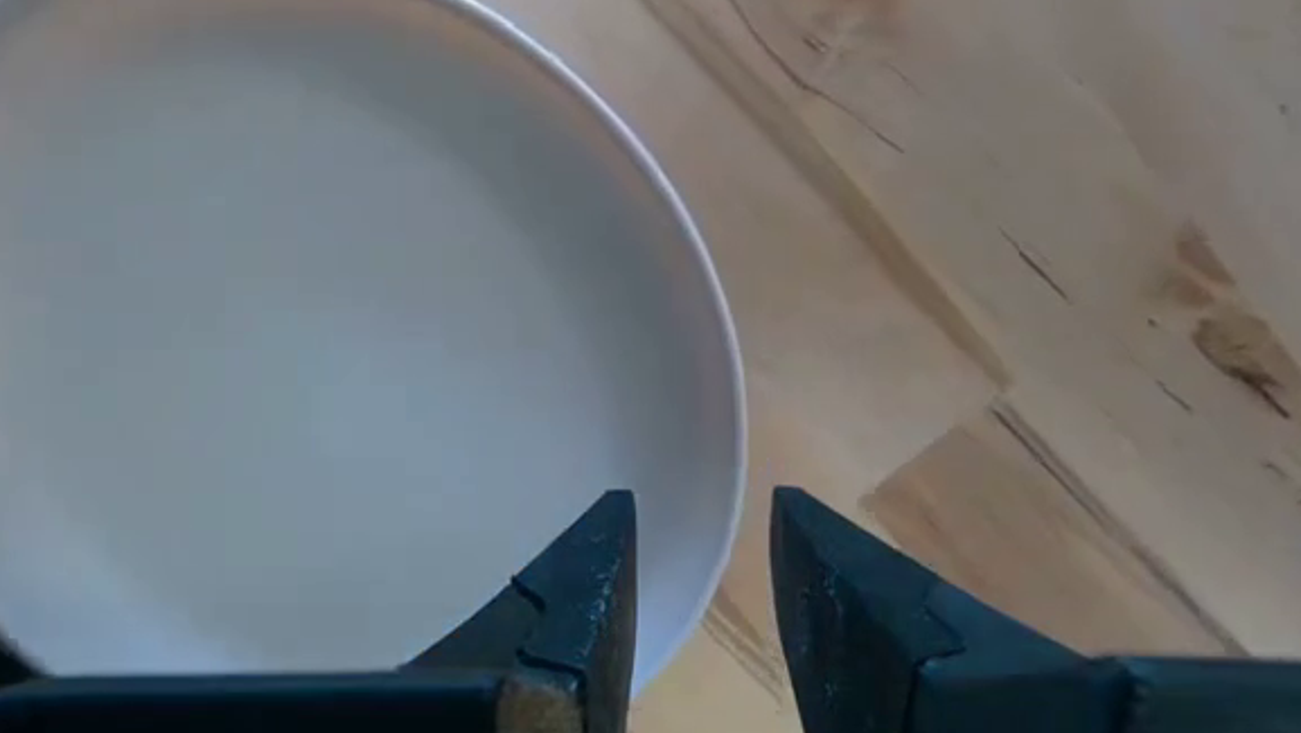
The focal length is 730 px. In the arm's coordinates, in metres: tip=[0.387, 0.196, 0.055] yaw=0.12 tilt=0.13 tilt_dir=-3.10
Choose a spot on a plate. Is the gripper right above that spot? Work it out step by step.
Plate: at (314, 312)
Where the gripper would land: (717, 399)
Gap right in the picture ≈ -0.090 m
Gap up in the picture ≈ 0.016 m
Picture right, in the arm's axes = (cos(yaw), sin(yaw)) = (cos(0.12), sin(0.12)) = (0.993, 0.120)
Picture up, in the arm's axes = (-sin(yaw), cos(yaw)) = (-0.120, 0.993)
Move = gap right * picture right + gap up * picture up = -0.090 * (0.993, 0.120) + 0.016 * (-0.120, 0.993) = (-0.091, 0.005) m
New position = tip + move = (0.387, 0.196) + (-0.091, 0.005) = (0.296, 0.201) m
Distance to move = sqrt((-0.091)^2 + 0.005^2) = 0.091 m
Lined up (within 0.02 m)? 0.091 >= 0.02, so no
